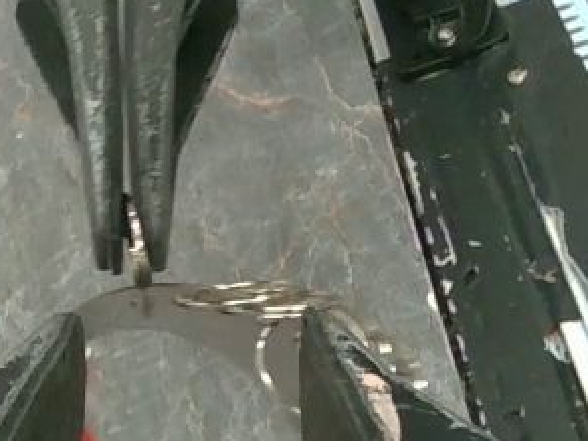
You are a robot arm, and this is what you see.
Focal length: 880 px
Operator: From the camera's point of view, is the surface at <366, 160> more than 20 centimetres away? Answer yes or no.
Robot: Yes.
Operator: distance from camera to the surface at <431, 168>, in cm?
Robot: 51.3
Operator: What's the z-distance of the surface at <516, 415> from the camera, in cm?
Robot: 42.2
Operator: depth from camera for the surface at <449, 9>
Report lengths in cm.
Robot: 55.5
